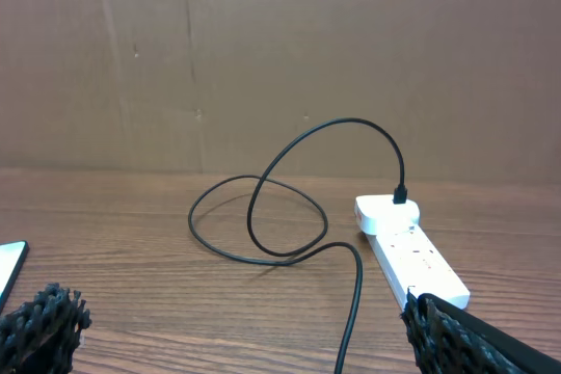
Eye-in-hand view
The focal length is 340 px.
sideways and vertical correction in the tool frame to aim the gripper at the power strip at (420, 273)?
right: 0.173 meters, down: 0.154 meters
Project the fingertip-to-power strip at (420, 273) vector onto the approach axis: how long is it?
~0.204 meters
